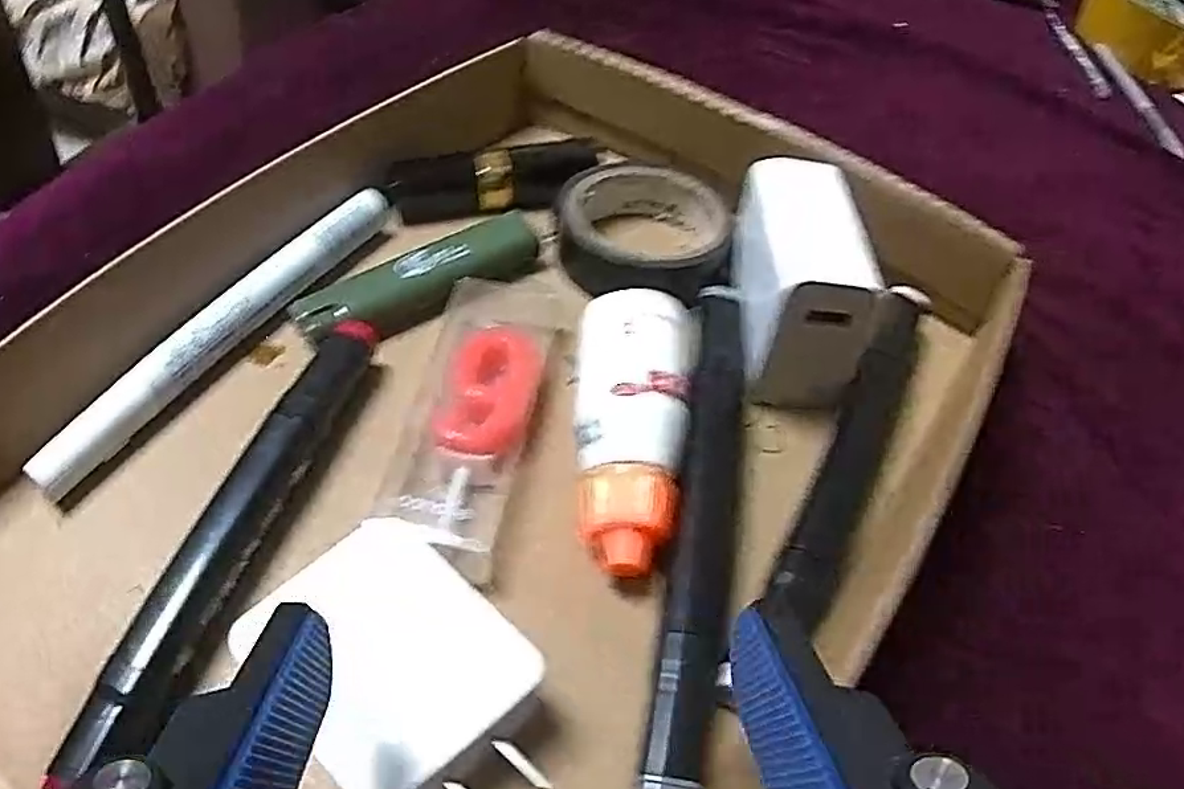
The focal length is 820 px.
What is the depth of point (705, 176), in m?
0.28
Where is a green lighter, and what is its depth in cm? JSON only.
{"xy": [423, 277], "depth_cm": 23.4}
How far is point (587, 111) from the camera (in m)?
0.29
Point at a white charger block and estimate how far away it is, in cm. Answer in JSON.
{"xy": [800, 277], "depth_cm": 18.7}
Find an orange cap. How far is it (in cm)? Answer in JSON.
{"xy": [629, 509], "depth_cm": 17.8}
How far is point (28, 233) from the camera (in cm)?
26.8
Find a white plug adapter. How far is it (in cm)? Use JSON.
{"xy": [392, 687], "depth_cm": 14.3}
